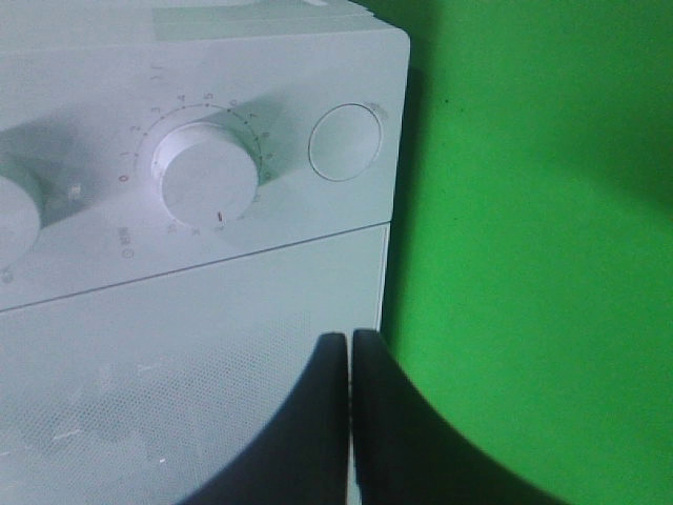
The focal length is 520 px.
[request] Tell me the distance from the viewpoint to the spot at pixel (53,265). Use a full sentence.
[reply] Looking through the camera, the spot at pixel (53,265) is about 20.0 centimeters away.
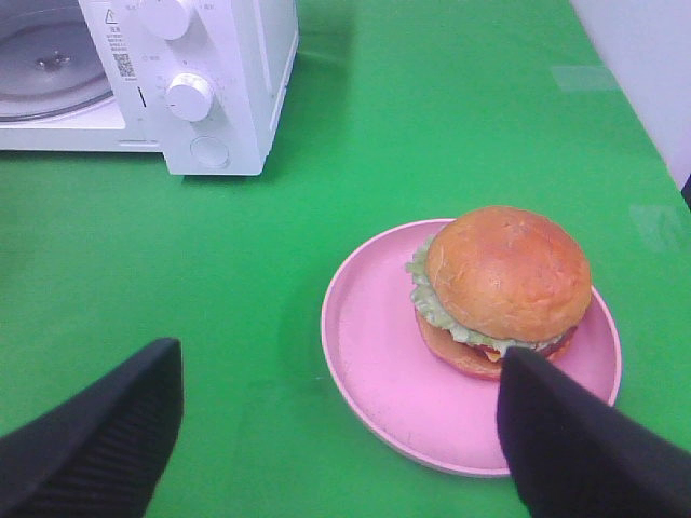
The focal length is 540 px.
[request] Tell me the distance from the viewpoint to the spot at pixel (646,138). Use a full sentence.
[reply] Looking through the camera, the spot at pixel (646,138) is about 54.1 centimeters away.
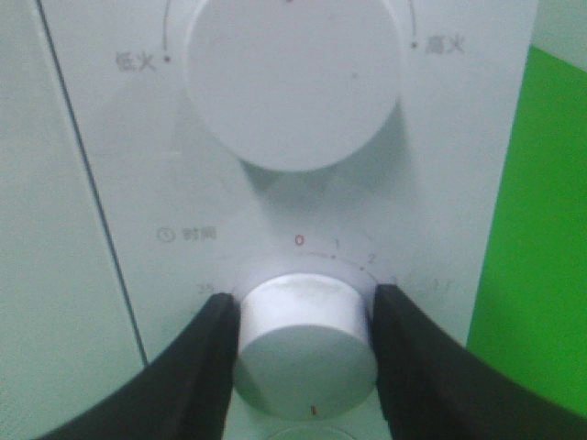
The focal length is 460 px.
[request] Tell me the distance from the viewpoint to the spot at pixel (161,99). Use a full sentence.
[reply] Looking through the camera, the spot at pixel (161,99) is about 9.3 centimeters away.
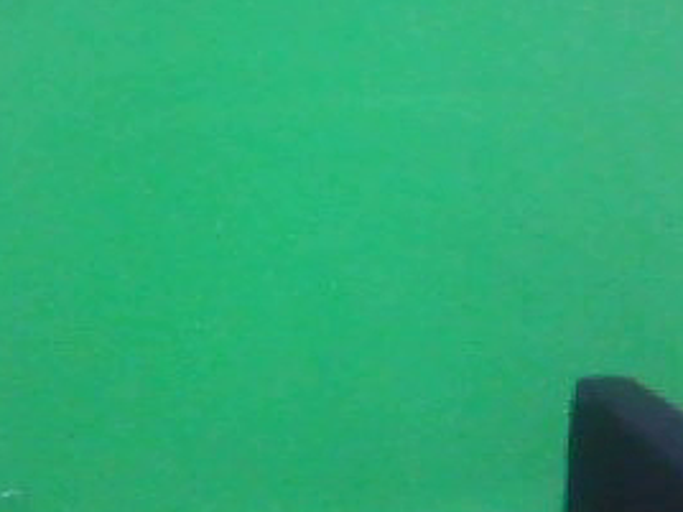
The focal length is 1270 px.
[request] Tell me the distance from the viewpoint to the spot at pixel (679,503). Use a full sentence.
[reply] Looking through the camera, the spot at pixel (679,503) is about 10.4 centimeters away.
